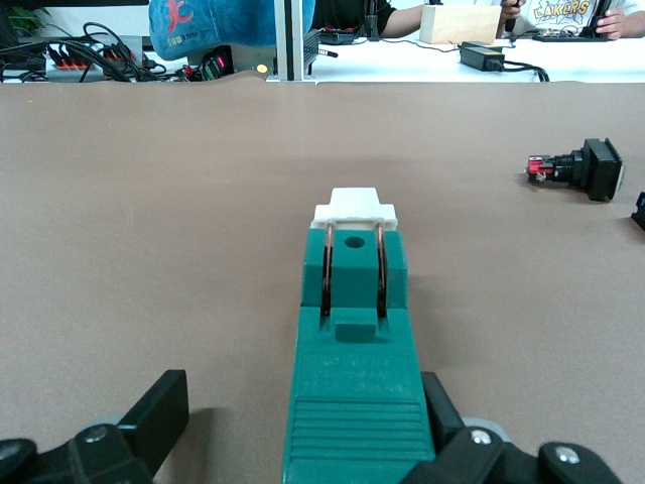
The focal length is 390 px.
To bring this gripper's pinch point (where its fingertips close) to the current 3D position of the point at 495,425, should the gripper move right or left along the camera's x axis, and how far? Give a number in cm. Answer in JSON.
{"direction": "right", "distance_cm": 7.1}

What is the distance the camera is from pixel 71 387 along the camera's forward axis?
6.20 inches

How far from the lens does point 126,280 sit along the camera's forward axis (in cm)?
21.4

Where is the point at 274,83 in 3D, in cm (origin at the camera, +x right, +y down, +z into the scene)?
(-8.2, -26.2, 62.5)

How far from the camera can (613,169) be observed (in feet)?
0.93

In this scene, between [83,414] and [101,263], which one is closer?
[83,414]

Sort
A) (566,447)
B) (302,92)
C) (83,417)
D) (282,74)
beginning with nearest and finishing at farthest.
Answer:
(566,447), (83,417), (302,92), (282,74)

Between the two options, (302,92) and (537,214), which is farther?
(302,92)

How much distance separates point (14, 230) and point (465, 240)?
0.30 metres

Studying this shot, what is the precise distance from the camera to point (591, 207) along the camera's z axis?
288mm

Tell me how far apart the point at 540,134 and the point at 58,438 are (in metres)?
0.48

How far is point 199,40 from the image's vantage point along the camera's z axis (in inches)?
25.31

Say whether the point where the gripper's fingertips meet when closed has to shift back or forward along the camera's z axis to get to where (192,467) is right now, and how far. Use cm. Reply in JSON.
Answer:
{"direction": "back", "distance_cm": 3.2}

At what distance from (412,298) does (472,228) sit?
0.09 meters

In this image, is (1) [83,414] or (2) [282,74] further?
(2) [282,74]

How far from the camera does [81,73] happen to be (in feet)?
2.18

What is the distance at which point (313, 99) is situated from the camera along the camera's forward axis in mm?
541

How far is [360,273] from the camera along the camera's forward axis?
14.9 centimetres

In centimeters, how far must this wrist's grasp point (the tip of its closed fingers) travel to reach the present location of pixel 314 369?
4.3

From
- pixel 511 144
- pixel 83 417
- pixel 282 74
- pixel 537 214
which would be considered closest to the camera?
pixel 83 417

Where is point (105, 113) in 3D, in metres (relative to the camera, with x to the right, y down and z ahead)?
(-0.276, -0.167, 0.485)

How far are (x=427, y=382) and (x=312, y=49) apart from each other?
2.510 feet

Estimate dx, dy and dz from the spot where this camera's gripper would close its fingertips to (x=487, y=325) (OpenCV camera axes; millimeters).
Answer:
(89, -24, 24)

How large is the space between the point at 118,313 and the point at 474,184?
0.27 meters

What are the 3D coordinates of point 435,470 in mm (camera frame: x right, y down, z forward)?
(24, 50, 86)

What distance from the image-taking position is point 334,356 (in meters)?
0.13

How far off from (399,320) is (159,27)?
69.9 cm
